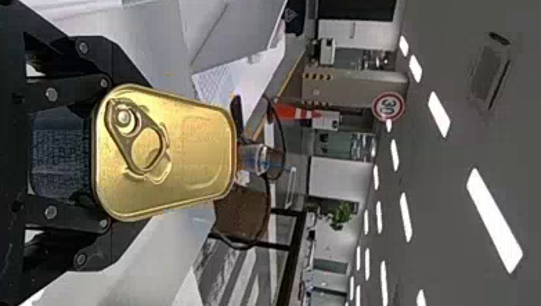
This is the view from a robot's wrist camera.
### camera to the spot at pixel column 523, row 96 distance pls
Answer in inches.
102.0

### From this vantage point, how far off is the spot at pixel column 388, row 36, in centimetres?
812.8

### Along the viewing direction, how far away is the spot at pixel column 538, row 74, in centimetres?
239.6

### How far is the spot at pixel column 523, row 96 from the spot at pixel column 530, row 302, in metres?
1.745

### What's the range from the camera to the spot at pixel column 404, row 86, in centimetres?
699.7

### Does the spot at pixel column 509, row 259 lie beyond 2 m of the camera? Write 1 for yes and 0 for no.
1

